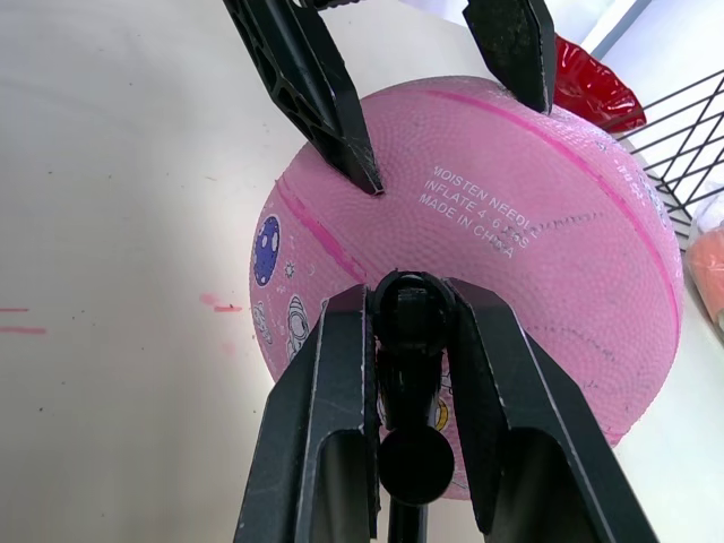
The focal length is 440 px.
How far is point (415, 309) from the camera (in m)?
0.088
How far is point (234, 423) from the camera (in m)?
0.216
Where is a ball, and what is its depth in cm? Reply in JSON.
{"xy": [518, 203], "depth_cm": 11.0}
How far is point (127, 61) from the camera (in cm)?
33.4
